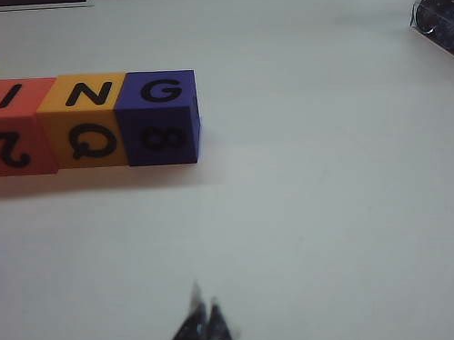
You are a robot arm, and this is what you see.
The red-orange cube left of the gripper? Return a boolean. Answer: true
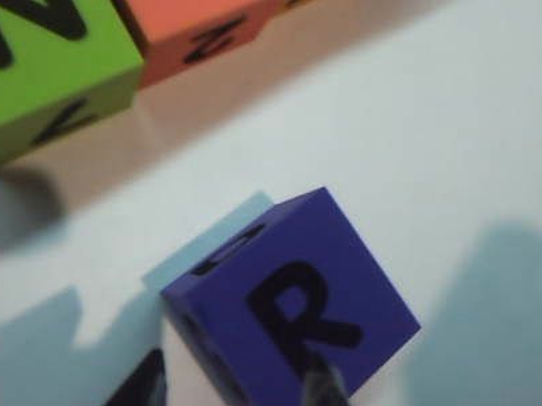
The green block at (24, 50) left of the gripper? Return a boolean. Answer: true
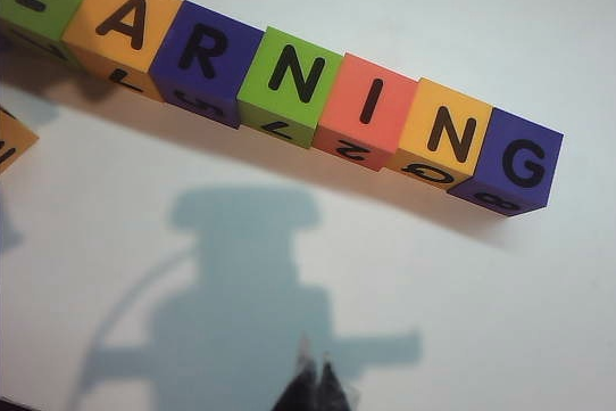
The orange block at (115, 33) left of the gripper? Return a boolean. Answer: true
